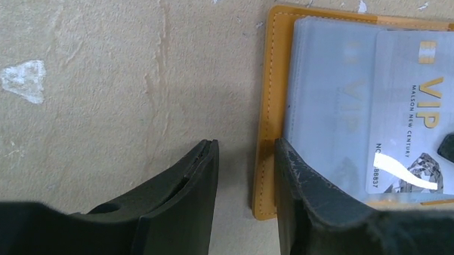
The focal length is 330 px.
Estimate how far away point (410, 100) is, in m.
0.164
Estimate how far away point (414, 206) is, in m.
0.179
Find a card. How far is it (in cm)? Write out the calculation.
Location: (425, 71)
Edges: (417, 191), (429, 31)
Apparent span = sqrt((429 - 417)**2 + (191 - 31)**2) = 160 px
Physical span ~ 8.4 cm
Depth = focal length * physical span / apparent span = 330 * 8.4 / 160 = 17.3 cm
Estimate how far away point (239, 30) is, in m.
0.146
